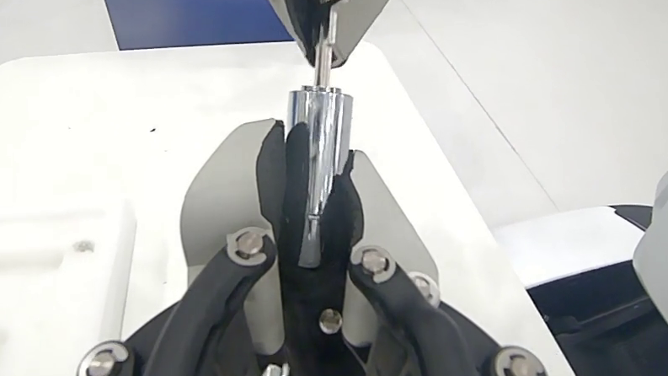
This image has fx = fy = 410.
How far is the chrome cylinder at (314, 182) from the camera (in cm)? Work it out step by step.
Actual size ≈ 4.8 cm
Endpoints: (309, 266), (321, 88)
Size in the image = √((321 - 309)² + (266 - 88)²) = 178 px
Distance from the camera = focal length · actual size / size in the image = 410 · 4.8 / 178 = 11.1 cm
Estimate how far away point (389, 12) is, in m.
2.09
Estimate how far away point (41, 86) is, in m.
0.55
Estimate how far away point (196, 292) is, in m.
0.08
